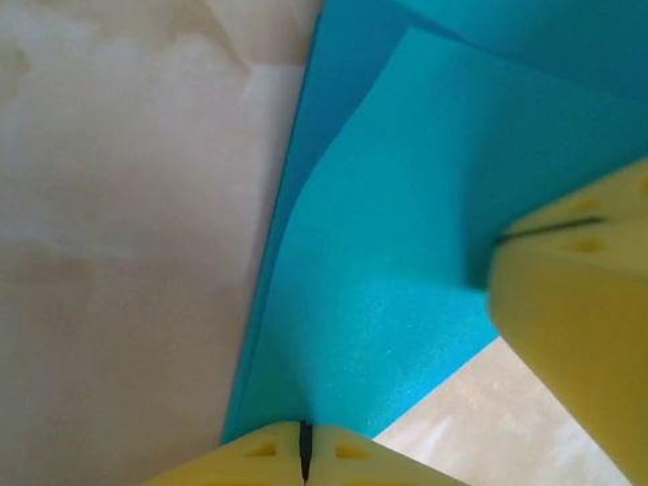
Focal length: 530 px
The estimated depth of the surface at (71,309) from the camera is 7.0 cm.
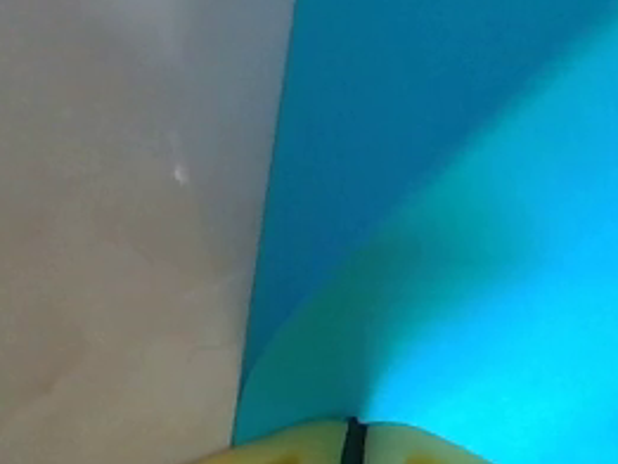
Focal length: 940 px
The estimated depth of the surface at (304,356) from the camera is 8.6 cm.
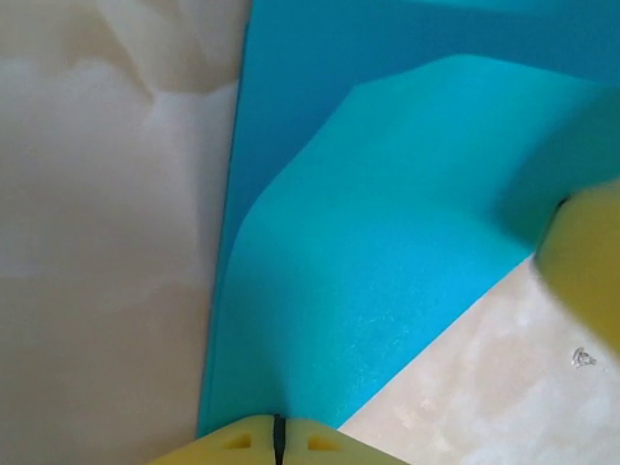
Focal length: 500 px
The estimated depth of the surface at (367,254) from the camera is 9.1 cm.
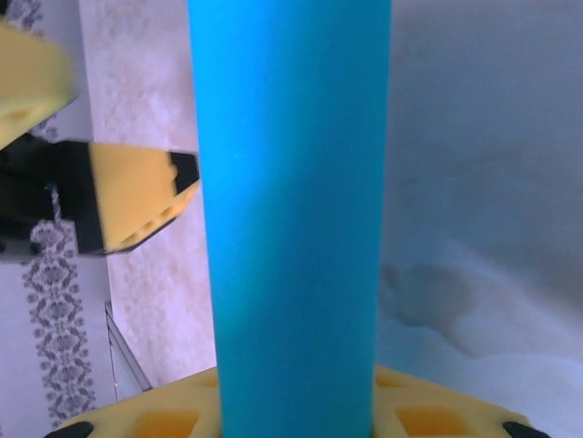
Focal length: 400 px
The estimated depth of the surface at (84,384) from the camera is 66.5 cm.
